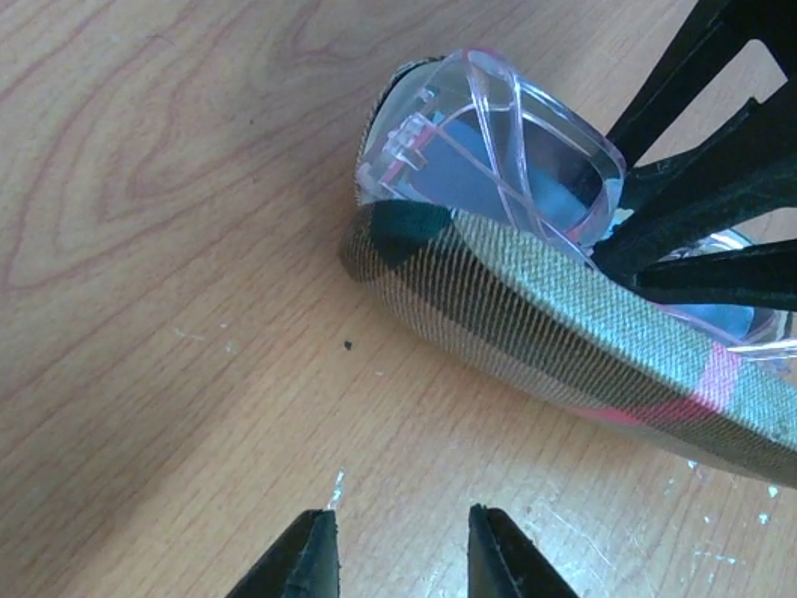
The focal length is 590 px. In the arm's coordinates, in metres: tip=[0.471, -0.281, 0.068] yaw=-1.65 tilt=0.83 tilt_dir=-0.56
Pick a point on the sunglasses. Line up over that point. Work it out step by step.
Sunglasses: at (497, 112)
Spot straight below the gripper: (302, 531)
Offset right in the image ≈ 0.026 m
Offset up in the image ≈ 0.090 m
Image right, in the arm's axes = (cos(yaw), sin(yaw)) = (cos(-1.65), sin(-1.65)) = (-0.079, -0.997)
Image up, in the arm's axes = (-sin(yaw), cos(yaw)) = (0.997, -0.079)
Move = offset right × image right + offset up × image up = 0.026 × (-0.079, -0.997) + 0.090 × (0.997, -0.079) = (0.088, -0.033) m
Target = tip + move = (0.471, -0.281) + (0.088, -0.033) = (0.559, -0.314) m
Length of the move = √(0.088² + (-0.033)²) = 0.094 m
Lined up to begin with (within 0.02 m)? 0.094 ≥ 0.02, so no
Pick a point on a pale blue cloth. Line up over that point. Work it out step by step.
Pale blue cloth: at (558, 201)
Spot straight below the gripper: (302, 531)
Offset right in the image ≈ 0.045 m
Offset up in the image ≈ 0.075 m
Image right, in the arm's axes = (cos(yaw), sin(yaw)) = (cos(-1.65), sin(-1.65)) = (-0.079, -0.997)
Image up, in the arm's axes = (-sin(yaw), cos(yaw)) = (0.997, -0.079)
Move = offset right × image right + offset up × image up = 0.045 × (-0.079, -0.997) + 0.075 × (0.997, -0.079) = (0.071, -0.051) m
Target = tip + move = (0.471, -0.281) + (0.071, -0.051) = (0.542, -0.332) m
Length of the move = √(0.071² + (-0.051)²) = 0.087 m
Lined up to begin with (within 0.02 m)? 0.087 ≥ 0.02, so no
